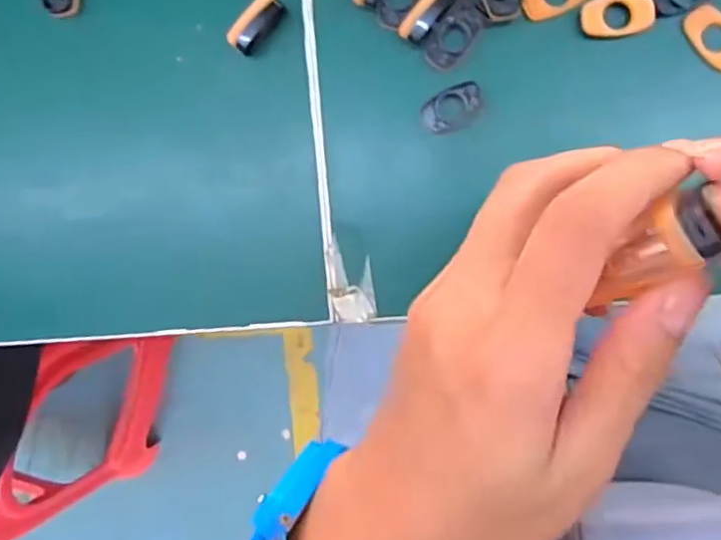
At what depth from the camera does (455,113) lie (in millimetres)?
335

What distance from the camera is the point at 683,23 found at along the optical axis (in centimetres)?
30.9

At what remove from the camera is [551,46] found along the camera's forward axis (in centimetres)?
32.3

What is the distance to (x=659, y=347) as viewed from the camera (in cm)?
17.0

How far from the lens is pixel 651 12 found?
0.30m

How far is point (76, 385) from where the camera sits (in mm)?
1162

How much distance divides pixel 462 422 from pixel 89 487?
981 mm

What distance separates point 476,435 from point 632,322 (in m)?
0.05

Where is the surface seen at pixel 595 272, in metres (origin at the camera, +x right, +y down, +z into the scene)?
(0.056, 0.000, 0.159)

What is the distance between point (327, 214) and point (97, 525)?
1442 millimetres

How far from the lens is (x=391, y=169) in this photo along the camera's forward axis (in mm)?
343

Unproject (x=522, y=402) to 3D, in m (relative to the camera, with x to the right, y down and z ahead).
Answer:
(0.039, 0.031, 0.163)

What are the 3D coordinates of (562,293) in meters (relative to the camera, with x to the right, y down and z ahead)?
(0.049, 0.005, 0.160)

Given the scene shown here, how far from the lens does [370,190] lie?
0.34 m

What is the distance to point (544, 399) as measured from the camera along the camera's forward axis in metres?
0.16

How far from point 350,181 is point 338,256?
0.04 meters

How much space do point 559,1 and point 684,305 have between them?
20.1 centimetres
